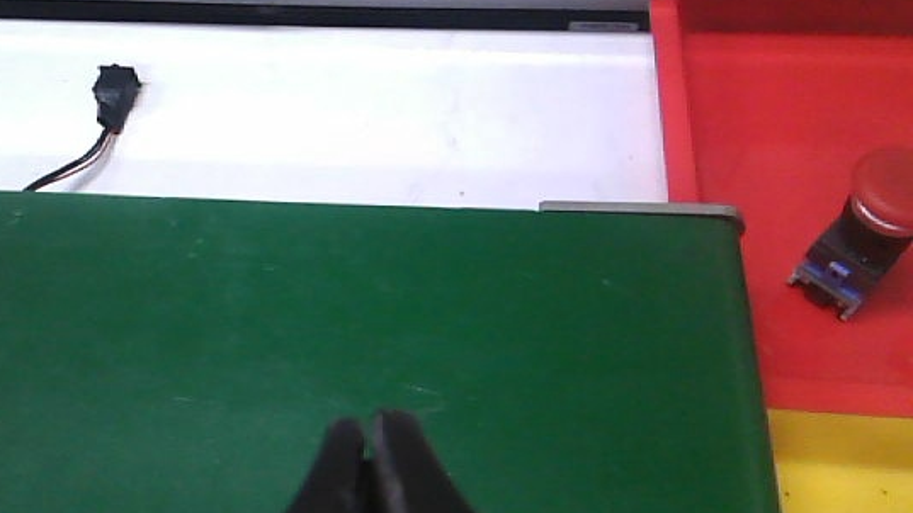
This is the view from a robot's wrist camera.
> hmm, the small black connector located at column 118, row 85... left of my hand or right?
left
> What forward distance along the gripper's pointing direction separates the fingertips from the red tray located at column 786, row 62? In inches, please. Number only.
14.4
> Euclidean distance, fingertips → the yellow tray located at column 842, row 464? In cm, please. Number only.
29.6
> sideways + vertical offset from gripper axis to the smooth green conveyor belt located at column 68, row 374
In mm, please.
left 115 and down 82
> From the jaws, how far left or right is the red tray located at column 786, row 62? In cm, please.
right 22.2
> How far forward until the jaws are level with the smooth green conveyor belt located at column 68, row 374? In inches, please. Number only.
7.1
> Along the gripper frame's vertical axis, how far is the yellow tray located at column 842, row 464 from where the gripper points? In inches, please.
down 5.0
